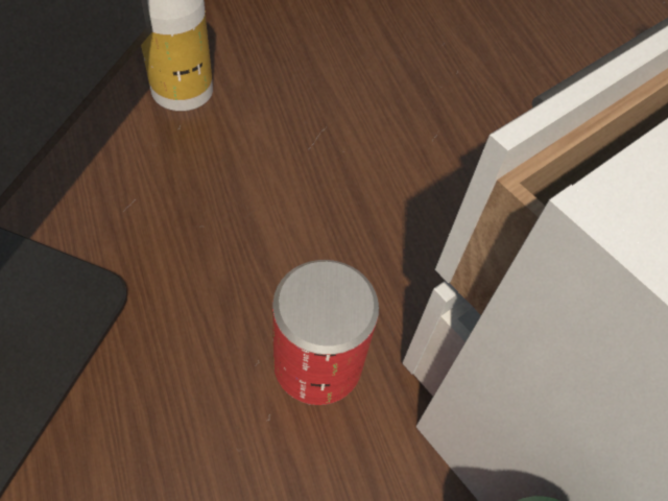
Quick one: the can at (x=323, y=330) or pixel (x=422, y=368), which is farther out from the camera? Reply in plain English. Pixel (x=422, y=368) lies farther out.
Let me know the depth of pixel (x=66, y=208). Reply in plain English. I'd estimate 61.1 cm.
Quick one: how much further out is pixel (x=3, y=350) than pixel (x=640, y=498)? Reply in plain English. 19.8 cm farther.
